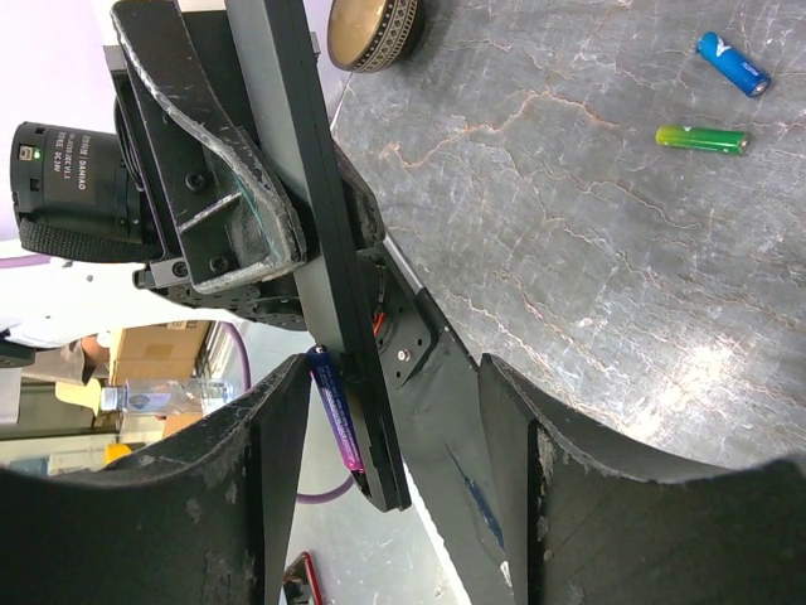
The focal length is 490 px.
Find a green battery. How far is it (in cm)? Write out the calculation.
Location: (728, 141)
Edge pixels: (656, 134), (749, 144)
Span in pixels = √((749 - 656)² + (144 - 134)²) = 94 px
Physical span ≈ 4.4 cm
Distance from the camera = focal length × physical span / span in pixels = 490 × 4.4 / 94 = 22.9 cm
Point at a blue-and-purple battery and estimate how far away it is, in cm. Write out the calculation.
Location: (325, 374)
Edge pixels: (316, 347), (361, 470)
Span in pixels = √((361 - 316)² + (470 - 347)²) = 131 px
Physical span ≈ 4.0 cm
Distance from the camera = focal length × physical span / span in pixels = 490 × 4.0 / 131 = 15.0 cm
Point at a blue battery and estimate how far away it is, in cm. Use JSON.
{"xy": [734, 66], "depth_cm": 23.3}
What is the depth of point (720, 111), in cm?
24.6
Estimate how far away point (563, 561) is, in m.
0.07
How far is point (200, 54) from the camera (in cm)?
16.5
